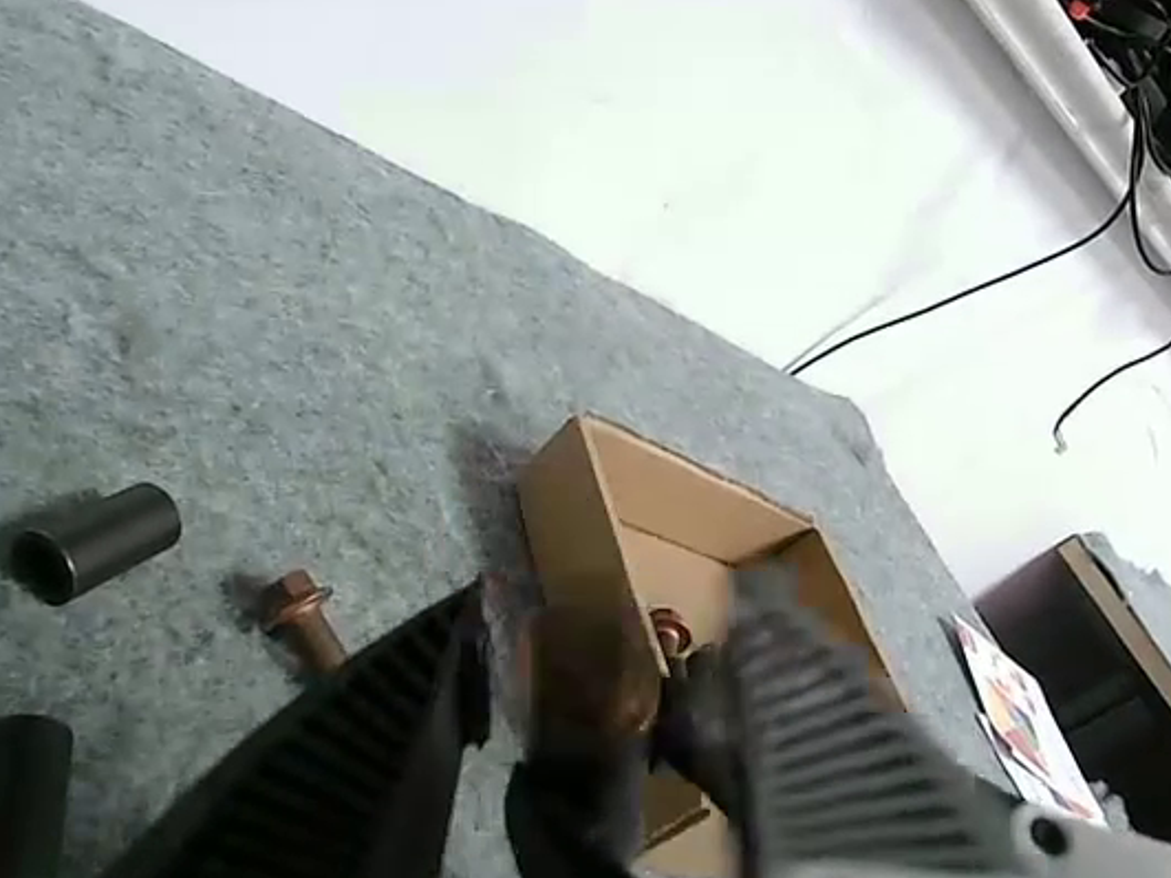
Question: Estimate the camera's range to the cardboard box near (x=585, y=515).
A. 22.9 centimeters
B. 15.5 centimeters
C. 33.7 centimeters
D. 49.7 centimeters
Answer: C. 33.7 centimeters

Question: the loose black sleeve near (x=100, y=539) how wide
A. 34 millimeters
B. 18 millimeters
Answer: B. 18 millimeters

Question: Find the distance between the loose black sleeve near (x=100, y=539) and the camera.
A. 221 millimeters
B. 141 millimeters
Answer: A. 221 millimeters

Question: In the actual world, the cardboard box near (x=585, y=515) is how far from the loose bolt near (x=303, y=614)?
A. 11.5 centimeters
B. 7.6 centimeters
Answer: A. 11.5 centimeters

